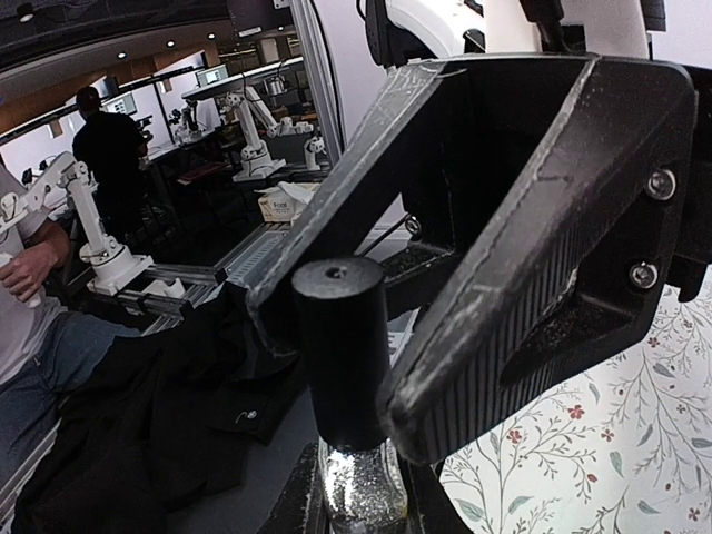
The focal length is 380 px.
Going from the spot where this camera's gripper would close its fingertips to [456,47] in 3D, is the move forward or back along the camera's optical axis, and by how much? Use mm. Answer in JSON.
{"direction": "forward", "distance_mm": 133}

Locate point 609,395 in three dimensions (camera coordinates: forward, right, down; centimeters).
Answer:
(34.6, 28.5, 14.8)

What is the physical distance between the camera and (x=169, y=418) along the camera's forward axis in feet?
1.34

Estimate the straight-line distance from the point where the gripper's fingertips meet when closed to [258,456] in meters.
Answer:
0.35

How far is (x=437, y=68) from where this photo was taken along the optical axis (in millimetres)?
86

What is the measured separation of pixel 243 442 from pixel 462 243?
0.40m

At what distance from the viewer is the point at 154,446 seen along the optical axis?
1.222 feet

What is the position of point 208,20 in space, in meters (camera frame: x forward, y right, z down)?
(4.421, -2.158, -3.542)

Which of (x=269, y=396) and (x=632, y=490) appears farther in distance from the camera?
(x=269, y=396)

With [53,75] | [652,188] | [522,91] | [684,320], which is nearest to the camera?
[652,188]

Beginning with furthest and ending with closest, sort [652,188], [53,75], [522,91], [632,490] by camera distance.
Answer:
[53,75], [632,490], [522,91], [652,188]

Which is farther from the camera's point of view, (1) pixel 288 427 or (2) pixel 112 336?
(2) pixel 112 336

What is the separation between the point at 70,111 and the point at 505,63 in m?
3.61

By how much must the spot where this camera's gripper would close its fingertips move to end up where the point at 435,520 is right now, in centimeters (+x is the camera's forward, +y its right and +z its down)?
(-3.6, 1.3, -0.6)

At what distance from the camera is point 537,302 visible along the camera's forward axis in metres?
0.04

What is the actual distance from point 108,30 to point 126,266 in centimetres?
520.7

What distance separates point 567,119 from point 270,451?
432 mm

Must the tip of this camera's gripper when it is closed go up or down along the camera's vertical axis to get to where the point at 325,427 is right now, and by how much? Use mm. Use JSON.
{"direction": "up", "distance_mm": 23}

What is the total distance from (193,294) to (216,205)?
310.9cm

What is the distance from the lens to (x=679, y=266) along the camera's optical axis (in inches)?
3.06

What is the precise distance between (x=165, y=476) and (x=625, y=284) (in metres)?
0.43

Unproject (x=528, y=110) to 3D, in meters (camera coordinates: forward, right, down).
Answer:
(0.080, 0.041, -0.037)

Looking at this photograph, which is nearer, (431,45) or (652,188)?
(652,188)

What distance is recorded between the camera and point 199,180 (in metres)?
3.02

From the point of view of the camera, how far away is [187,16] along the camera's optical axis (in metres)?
4.28

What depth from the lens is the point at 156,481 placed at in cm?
31.4

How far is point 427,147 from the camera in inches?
3.31
